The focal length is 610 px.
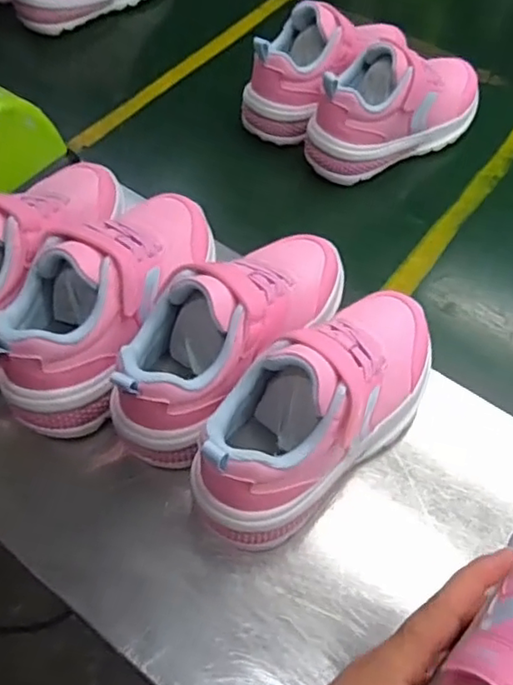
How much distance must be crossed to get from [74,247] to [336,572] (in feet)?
0.841

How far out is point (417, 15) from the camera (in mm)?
1071

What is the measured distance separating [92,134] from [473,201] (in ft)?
1.231

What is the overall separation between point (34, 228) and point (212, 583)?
253 millimetres

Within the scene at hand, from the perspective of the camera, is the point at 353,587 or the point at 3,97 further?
the point at 3,97

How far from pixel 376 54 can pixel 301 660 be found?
1.595 ft

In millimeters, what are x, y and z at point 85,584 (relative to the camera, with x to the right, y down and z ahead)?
(-100, 144, 374)

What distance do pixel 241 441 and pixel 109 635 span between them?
131 millimetres

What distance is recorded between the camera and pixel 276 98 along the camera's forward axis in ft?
1.872

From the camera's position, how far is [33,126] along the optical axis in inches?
19.91

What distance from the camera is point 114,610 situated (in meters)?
0.363

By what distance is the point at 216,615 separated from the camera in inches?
14.04

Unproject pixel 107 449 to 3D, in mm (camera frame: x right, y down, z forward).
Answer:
(-96, 71, 414)

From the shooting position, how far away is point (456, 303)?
0.489m

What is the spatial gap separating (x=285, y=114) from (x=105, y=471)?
1.195 feet

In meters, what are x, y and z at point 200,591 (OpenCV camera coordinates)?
(-0.032, 0.147, 0.365)

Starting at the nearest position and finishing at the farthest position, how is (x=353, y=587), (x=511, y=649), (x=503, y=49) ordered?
(x=511, y=649)
(x=353, y=587)
(x=503, y=49)

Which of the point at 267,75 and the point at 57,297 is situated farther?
the point at 267,75

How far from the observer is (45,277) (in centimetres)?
40.0

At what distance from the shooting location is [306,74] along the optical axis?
0.555 meters

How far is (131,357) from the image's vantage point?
0.350 m

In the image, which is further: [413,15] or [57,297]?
[413,15]

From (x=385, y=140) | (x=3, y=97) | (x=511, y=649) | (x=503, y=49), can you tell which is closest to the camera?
(x=511, y=649)
